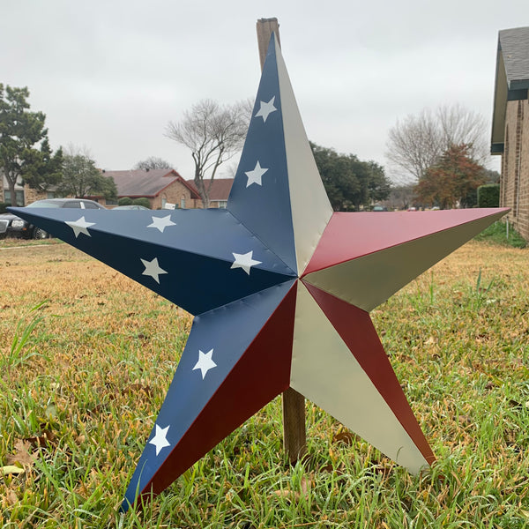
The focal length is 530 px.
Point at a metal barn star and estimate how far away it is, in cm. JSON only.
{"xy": [271, 294], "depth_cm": 89.5}
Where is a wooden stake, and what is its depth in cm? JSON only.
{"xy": [288, 396], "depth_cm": 98.9}
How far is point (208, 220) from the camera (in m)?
0.99
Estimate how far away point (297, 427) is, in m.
1.02
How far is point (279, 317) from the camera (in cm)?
87.3
